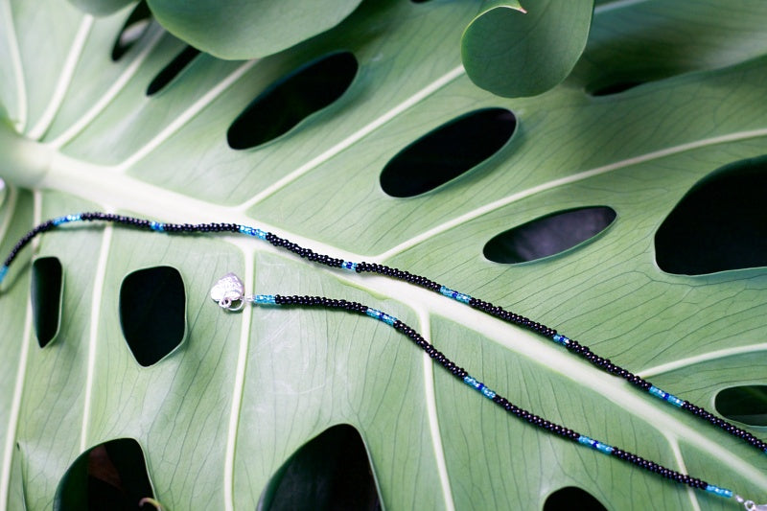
wondering how long the seed bead bracelet at 234,300 is
In centimetres, please. Roughly is fine.
=> 17 cm.
How long is the black seed bead strand at 497,398 in centimetres? Roughly is fine.
=> 13 cm.
Roughly how far is the seed bead bracelet at 234,300 from the black seed bead strand at 497,398 in the actual scene in centimetres? Roughly is fine.
=> 8 cm.
How far into the scene is the seed bead bracelet at 234,300, counting from the camera in centimetres? Roughly is fine.
=> 28 cm.
